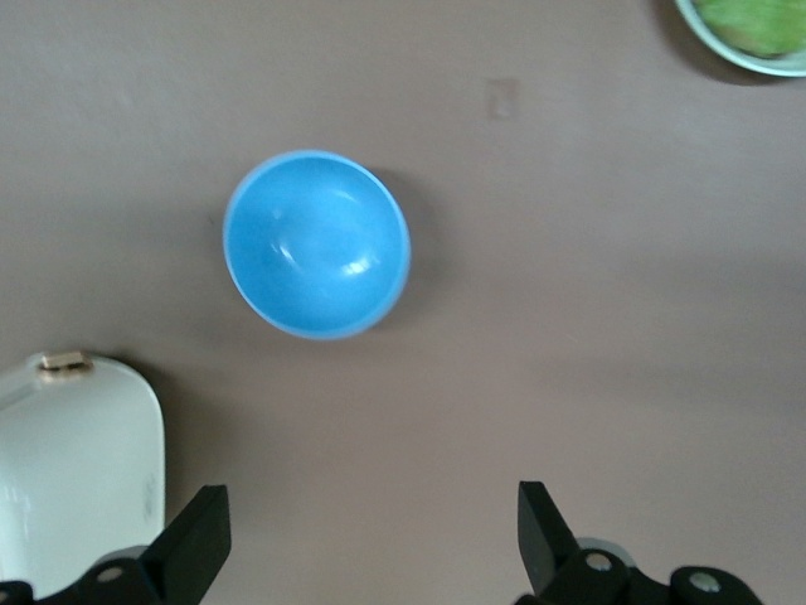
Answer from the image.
how far is the blue bowl near column 317, row 248 away from the gripper tips Answer: approximately 26.1 centimeters
